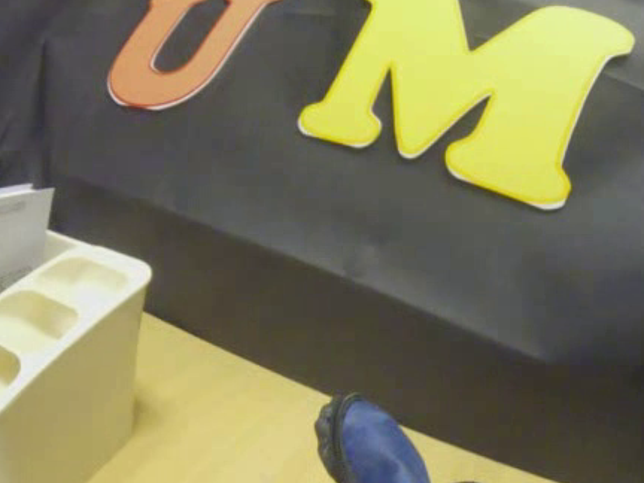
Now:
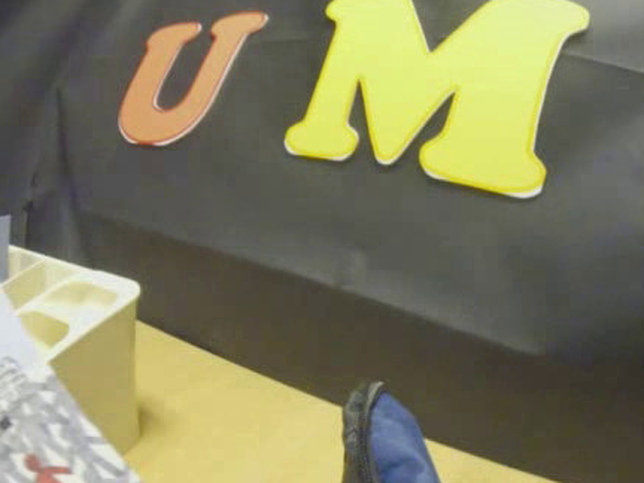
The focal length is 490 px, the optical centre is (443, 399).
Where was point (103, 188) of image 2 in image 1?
[82, 149]
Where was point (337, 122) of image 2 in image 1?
[360, 109]
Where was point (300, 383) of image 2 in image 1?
[295, 374]
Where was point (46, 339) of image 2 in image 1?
[48, 325]
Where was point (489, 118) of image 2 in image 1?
[522, 127]
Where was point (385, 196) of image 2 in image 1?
[404, 190]
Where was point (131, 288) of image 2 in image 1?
[142, 271]
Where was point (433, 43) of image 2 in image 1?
[473, 43]
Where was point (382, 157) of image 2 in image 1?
[405, 150]
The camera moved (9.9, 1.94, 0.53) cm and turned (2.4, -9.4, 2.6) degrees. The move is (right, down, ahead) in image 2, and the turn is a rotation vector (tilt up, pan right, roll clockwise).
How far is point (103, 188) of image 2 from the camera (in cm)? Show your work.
Same point in image 1: (82, 149)
Lens distortion: too large to triangulate
Depth ~ 67.5 cm
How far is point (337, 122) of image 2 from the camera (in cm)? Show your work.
Same point in image 1: (360, 109)
Lens distortion: too large to triangulate
Depth ~ 51.5 cm
